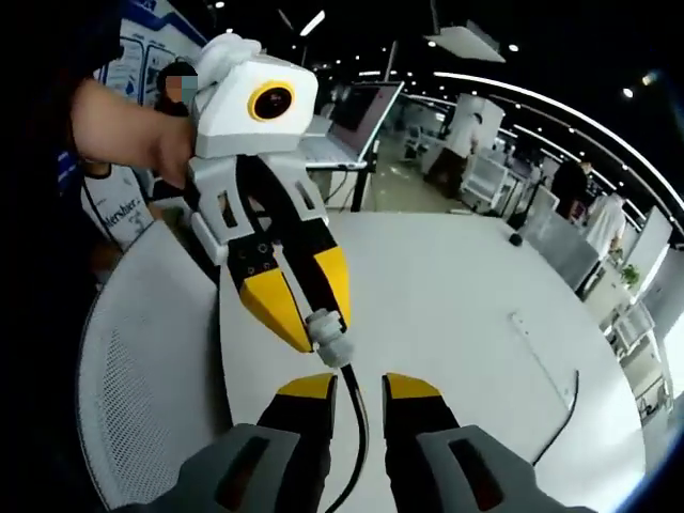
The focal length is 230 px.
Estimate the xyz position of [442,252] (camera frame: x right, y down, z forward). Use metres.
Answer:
(0.247, -0.035, 0.573)

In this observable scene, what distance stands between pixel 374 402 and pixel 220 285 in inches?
12.25

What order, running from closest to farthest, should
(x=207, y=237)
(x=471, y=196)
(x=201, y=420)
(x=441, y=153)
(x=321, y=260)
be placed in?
(x=207, y=237) < (x=321, y=260) < (x=201, y=420) < (x=471, y=196) < (x=441, y=153)

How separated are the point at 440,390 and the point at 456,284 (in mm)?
266

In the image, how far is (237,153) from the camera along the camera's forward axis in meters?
0.120

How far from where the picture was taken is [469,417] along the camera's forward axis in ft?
0.825

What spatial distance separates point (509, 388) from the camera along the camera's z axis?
11.49 inches

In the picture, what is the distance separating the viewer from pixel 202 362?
24.6 centimetres

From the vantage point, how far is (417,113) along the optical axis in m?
4.228

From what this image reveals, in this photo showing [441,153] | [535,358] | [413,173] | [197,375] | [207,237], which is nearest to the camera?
[207,237]

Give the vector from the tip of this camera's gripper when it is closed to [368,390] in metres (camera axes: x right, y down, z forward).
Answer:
(0.019, 0.107, 0.148)

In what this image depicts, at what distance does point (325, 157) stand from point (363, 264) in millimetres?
287

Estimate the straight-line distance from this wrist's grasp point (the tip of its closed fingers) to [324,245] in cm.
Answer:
7.9

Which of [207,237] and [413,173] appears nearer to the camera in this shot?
[207,237]

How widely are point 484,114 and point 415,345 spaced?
5656 millimetres

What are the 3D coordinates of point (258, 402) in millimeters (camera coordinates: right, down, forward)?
(-116, 171, 229)

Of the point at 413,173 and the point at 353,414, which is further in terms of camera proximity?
the point at 413,173

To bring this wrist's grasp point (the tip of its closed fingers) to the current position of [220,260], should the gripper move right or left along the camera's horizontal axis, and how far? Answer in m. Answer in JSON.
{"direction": "left", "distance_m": 0.077}

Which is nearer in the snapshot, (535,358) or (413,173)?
(535,358)

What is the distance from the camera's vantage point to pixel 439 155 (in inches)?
123.91

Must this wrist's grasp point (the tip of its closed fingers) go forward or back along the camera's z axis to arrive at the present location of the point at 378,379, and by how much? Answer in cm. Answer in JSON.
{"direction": "forward", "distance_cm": 16.2}

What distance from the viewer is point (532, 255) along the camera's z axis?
743 mm

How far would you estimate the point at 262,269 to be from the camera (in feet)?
0.380

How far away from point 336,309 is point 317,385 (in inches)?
2.07

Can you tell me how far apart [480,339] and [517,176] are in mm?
2805

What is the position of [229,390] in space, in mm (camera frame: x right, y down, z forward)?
(-157, 161, 229)

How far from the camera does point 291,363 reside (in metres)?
0.282
